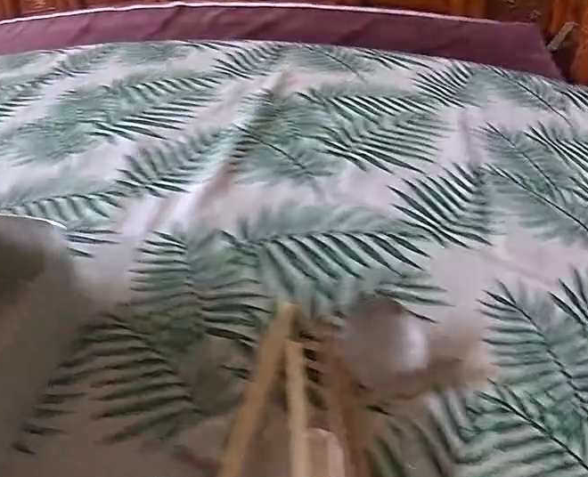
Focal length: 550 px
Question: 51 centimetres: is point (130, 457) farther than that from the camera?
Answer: no

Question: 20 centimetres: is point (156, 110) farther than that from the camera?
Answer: yes

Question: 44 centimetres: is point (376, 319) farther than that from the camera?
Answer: no

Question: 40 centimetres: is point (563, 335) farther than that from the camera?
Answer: no

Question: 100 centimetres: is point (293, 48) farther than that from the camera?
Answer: no

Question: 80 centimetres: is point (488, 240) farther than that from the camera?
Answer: no

